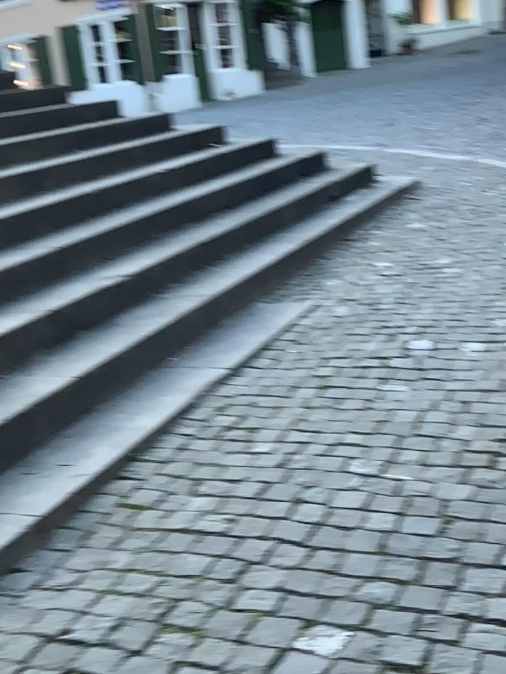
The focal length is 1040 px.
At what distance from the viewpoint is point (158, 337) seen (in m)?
4.39

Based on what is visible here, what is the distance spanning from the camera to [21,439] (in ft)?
11.1

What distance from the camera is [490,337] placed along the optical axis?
420cm

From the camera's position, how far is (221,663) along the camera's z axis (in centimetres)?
227

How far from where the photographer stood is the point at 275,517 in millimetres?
2904

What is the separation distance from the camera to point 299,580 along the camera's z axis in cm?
256

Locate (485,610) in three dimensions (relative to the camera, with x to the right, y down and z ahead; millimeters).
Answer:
(506, 591, 2361)

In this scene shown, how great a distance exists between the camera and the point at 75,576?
2.70 meters

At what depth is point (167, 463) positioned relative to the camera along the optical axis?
331cm

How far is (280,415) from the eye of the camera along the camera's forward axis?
3.63 meters

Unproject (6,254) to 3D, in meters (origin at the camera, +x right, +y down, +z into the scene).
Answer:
(-1.11, -0.37, 4.65)
